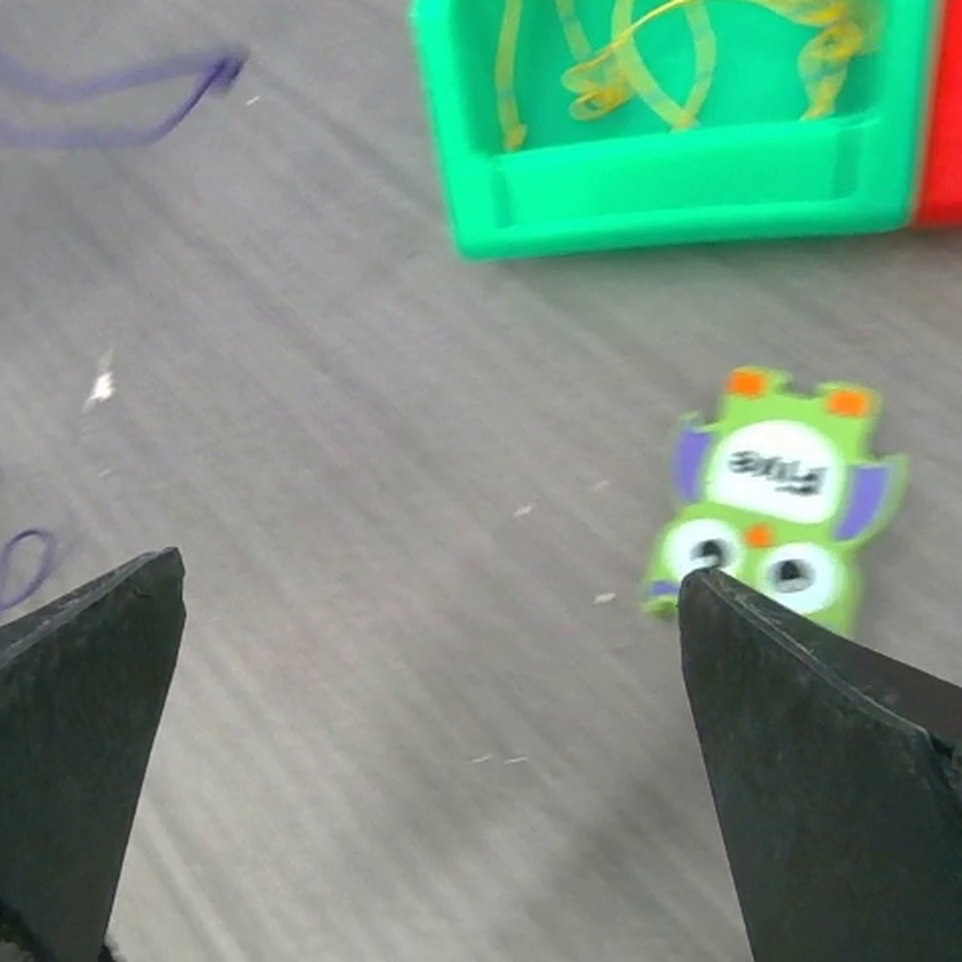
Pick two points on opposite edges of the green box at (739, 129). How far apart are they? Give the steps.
True size ≈ 12.1 cm
Endpoints: (433, 129), (924, 129)
Size in the image = 924 - 433 = 491 px
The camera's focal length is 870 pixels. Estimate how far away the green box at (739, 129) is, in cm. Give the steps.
Distance = focal length × true size / size in the image = 870 × 12.1 / 491 = 21.4 cm
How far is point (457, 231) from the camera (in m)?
0.248
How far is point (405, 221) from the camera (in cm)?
29.8
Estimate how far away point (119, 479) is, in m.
0.301
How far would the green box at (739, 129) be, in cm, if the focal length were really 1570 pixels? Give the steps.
Distance = focal length × true size / size in the image = 1570 × 12.1 / 491 = 38.7 cm
